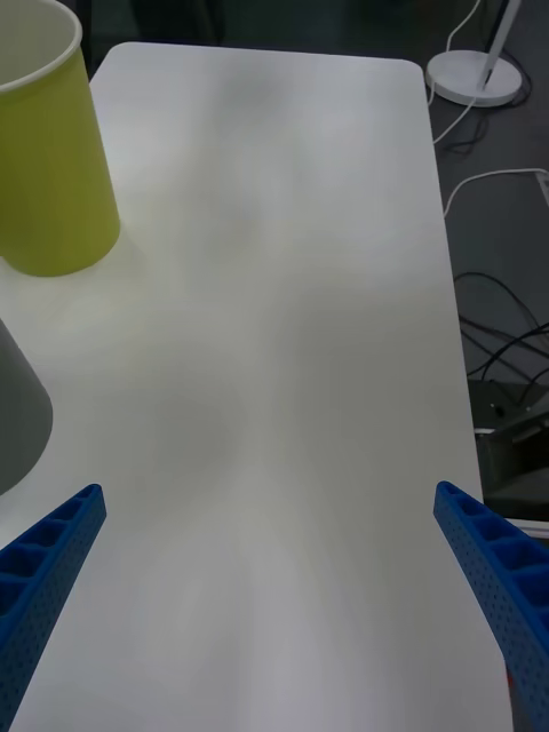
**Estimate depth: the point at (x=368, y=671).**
From the lens, the point at (x=368, y=671) is about 349 mm away.

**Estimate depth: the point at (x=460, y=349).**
From the lens, the point at (x=460, y=349) is about 491 mm away.

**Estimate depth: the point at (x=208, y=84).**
From the lens, the point at (x=208, y=84) is about 803 mm away.

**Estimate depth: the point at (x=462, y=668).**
From the lens, the point at (x=462, y=668) is about 349 mm away.

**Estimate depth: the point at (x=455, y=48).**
From the lens, the point at (x=455, y=48) is about 2400 mm away.

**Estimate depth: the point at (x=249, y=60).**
From the lens, the point at (x=249, y=60) is about 842 mm away.

